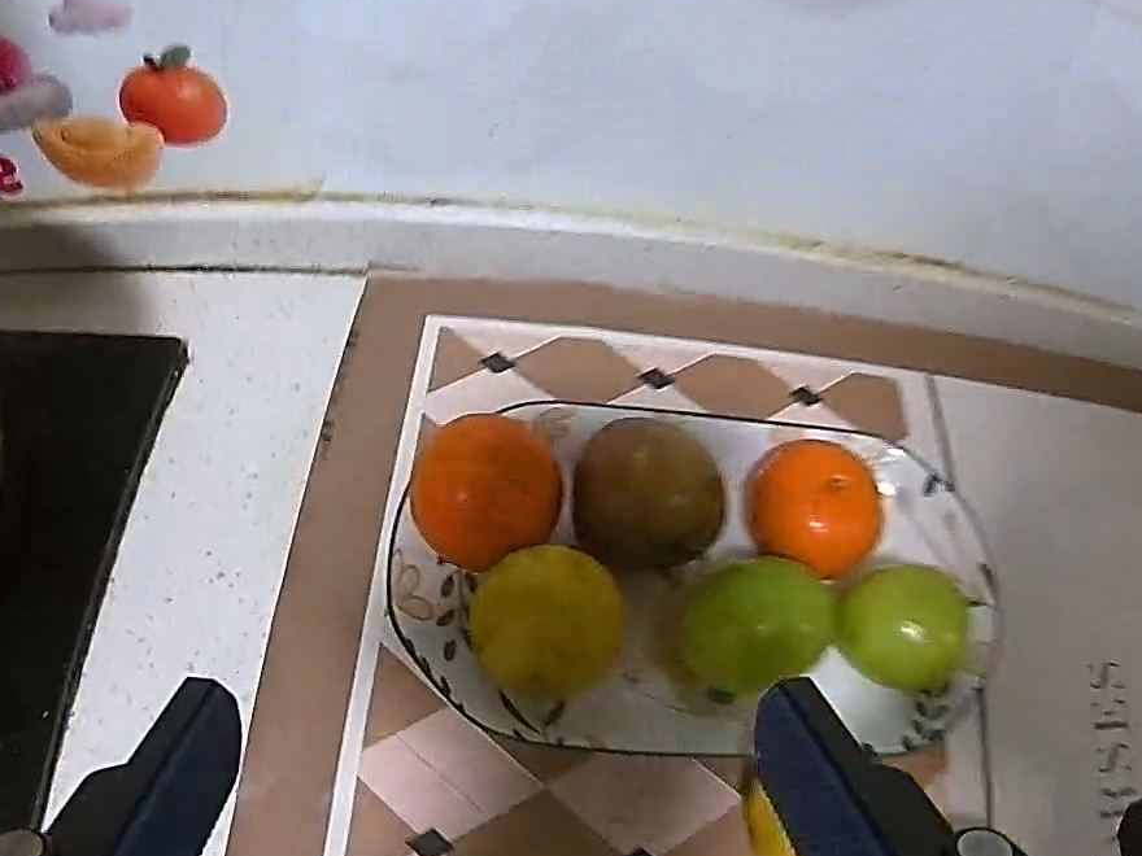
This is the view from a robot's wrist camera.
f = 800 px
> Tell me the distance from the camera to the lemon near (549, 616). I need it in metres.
0.283
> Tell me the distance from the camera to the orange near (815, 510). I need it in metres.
0.312
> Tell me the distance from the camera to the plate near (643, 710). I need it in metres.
0.311
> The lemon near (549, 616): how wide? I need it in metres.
0.058
